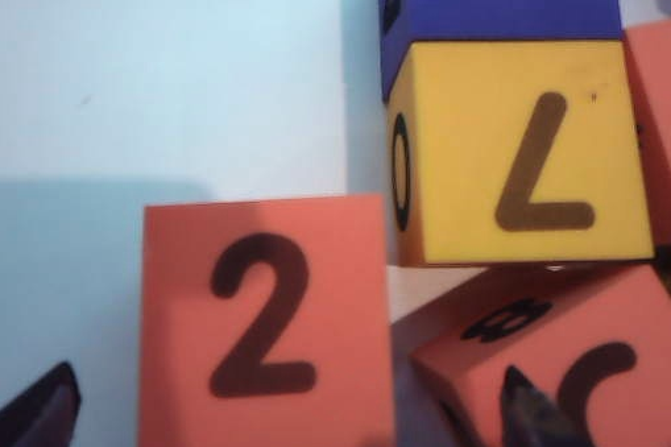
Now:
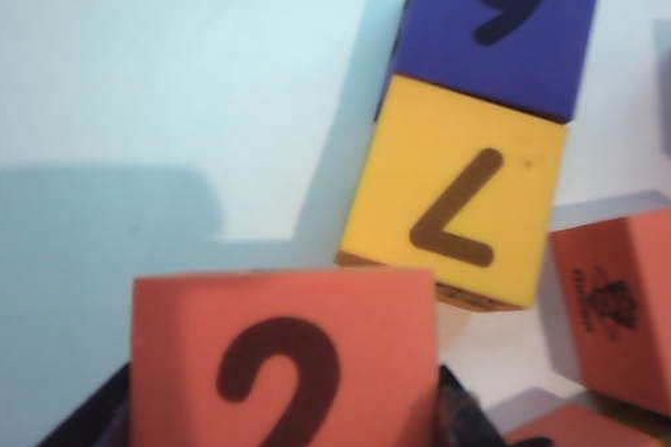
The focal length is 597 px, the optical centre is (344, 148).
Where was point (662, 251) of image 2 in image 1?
[668, 65]
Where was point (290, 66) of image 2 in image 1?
out of view
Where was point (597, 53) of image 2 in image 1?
out of view
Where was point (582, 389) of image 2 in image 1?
hidden
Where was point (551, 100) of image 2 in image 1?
moved
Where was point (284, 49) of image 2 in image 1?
out of view
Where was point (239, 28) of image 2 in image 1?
out of view
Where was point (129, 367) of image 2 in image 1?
on the gripper
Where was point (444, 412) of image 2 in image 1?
on the gripper
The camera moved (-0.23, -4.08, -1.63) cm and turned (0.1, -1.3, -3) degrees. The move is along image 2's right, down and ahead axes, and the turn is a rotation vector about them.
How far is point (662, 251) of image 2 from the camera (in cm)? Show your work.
Match in image 1: (668, 65)
Lens distortion: small
With the camera's turn undone = (668, 65) rotated by (-0.1, 1.3, 3) degrees = (690, 83)
Shift in y = 83 - 251 = -168 px
Pixels from centre = 83 - 148 = -65 px
Depth = (focal length * move down - pixels from centre * move ahead) / shift = (597 * (-4.08) - (-65) * (-1.63)) / (-168) = (-2435.76 - 105.95) / (-168) = -2541.71 / (-168) = 15.1 cm
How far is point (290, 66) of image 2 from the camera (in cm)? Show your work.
Match in image 1: out of view, so can't triangulate
Estimated depth ≈ 21.1 cm
